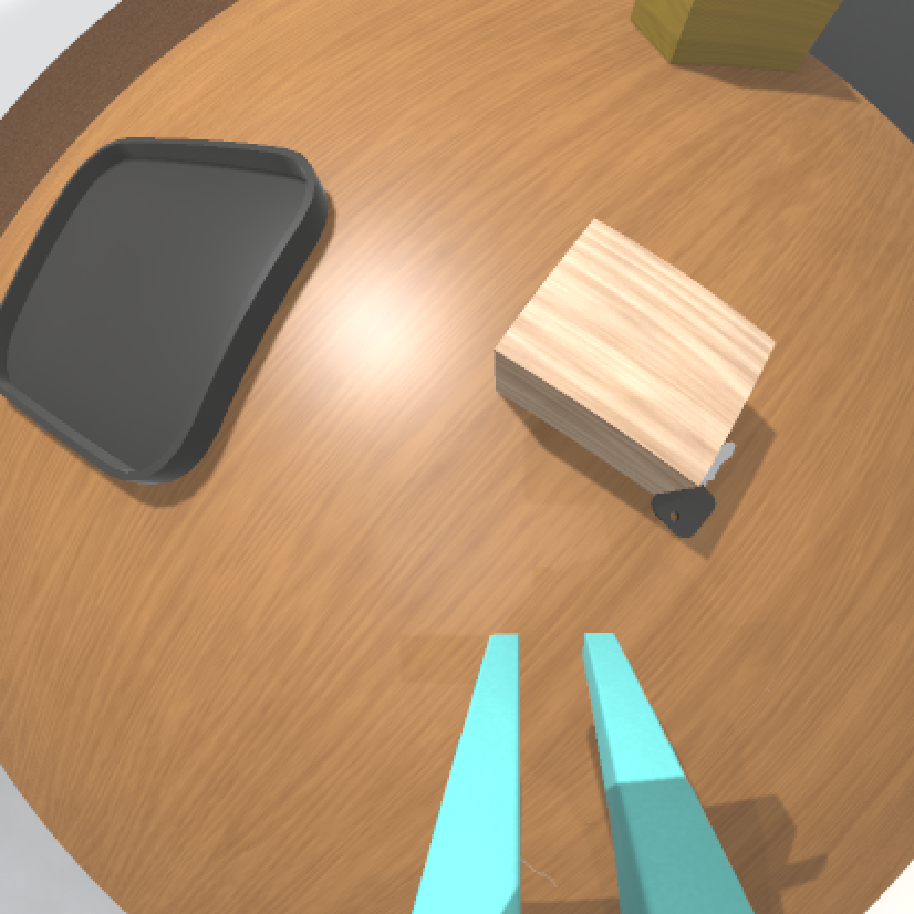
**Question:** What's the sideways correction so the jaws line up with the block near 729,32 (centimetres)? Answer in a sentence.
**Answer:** The side offset from the fingertips to the block near 729,32 works out to 11.7 cm to the right.

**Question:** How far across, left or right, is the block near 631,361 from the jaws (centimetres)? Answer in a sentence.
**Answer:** The off-center distance of the block near 631,361 from the gripper centerline is 2.8 cm to the right.

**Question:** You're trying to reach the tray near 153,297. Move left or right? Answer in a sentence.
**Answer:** To line up with the tray near 153,297, the gripper must shift left.

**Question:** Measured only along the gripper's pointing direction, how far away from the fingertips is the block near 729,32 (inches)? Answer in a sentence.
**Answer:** Projected onto the approach axis, the distance from the fingertips to the block near 729,32 comes to 6.7 in.

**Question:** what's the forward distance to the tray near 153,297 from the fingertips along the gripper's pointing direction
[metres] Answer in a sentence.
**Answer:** The axial distance from the jaws to the tray near 153,297 is 0.124 m.

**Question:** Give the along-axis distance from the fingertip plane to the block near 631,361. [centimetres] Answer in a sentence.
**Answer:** For the fingertips to be even with the block near 631,361, the arm must advance 6.6 cm.

